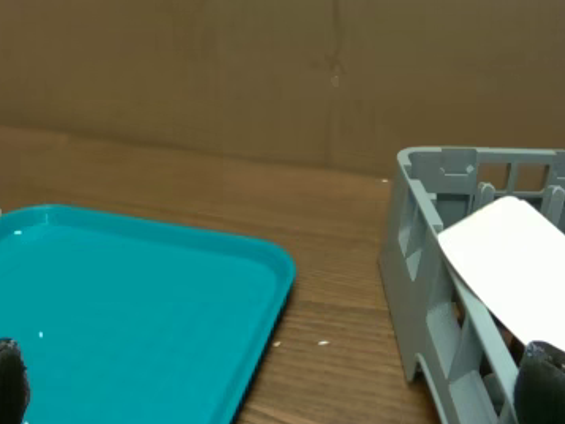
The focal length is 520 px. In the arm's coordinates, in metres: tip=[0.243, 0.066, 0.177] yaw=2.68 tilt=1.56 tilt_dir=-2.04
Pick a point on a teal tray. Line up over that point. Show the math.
Teal tray: pixel (135, 302)
Going straight down, the gripper lands: below the picture
Offset right in the picture ≈ -0.105 m
Offset up in the picture ≈ 0.257 m
Picture right, in the arm's axes = (cos(yaw), sin(yaw)) = (cos(2.68), sin(2.68)) = (-0.895, 0.445)
Picture up, in the arm's axes = (-sin(yaw), cos(yaw)) = (-0.445, -0.895)
Move = offset right × picture right + offset up × picture up = -0.105 × (-0.895, 0.445) + 0.257 × (-0.445, -0.895) = (-0.020, -0.277) m
Goal = tip + move = (0.243, 0.066) + (-0.020, -0.277) = (0.223, -0.211) m
Length of the move = √((-0.020)² + (-0.277)²) = 0.278 m
Already lined up (within 0.02 m)? 0.278 ≥ 0.02, so no
